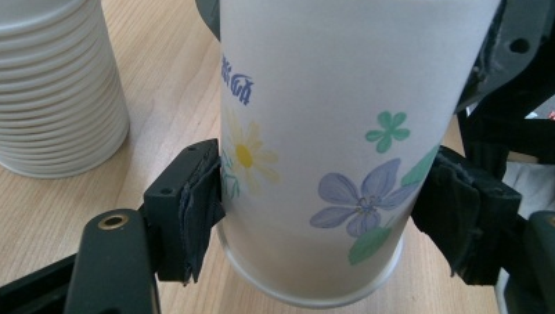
- What's the camera depth reading for point (350, 235) in centimetres? Tell me briefly.
- It's roughly 7.6 centimeters from the lens.
- how far apart point (266, 306) and point (129, 33)
Give it in centimetres. Tell me briefly.
- Around 22.0 centimeters.
- Which one is less deep in the scene, point (129, 33) or point (415, 267)? Tell me briefly.
- That would be point (415, 267).
